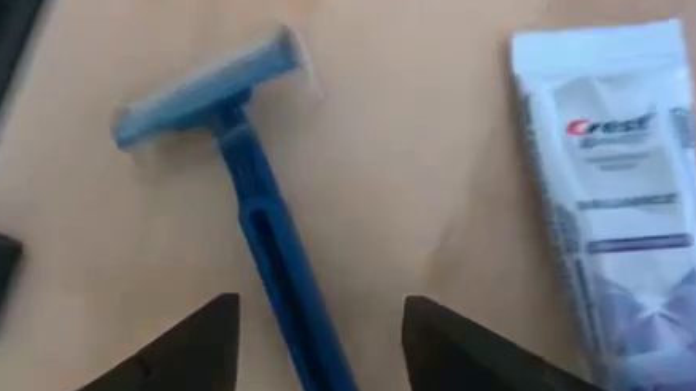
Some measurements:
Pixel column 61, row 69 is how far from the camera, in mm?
109 mm.
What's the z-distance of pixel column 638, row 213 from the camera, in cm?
10.6 cm.
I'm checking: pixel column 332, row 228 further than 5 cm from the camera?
Yes.
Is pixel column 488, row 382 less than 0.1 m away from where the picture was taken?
Yes.
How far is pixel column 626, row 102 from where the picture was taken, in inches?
4.4 in.
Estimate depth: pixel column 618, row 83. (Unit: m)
0.114 m.
